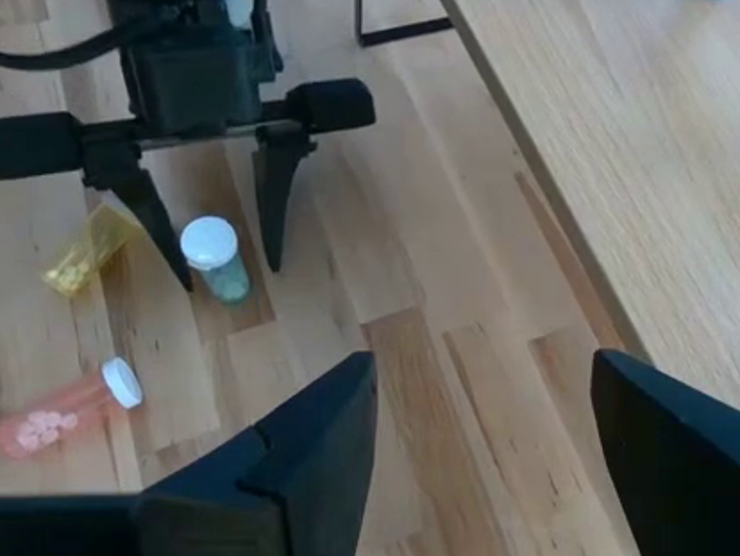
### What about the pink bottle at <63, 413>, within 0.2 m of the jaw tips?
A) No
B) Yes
A)

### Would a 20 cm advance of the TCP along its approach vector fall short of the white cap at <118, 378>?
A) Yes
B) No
B)

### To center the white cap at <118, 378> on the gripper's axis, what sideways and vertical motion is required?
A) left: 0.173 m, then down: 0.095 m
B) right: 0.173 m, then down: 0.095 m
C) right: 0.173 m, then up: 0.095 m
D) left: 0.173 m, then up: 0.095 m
A)

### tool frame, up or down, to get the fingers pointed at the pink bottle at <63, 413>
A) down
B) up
A)

